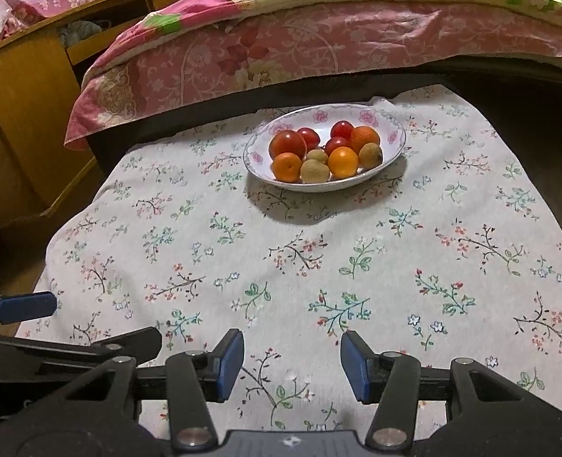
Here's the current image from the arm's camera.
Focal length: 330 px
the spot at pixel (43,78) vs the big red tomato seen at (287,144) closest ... the big red tomato seen at (287,144)
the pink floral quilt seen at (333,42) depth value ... 43.7 cm
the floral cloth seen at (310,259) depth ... 28.7 cm
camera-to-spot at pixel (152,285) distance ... 30.3 cm
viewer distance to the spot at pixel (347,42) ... 43.3 cm
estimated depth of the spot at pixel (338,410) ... 18.5 cm
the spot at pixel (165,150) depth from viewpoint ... 51.2 cm
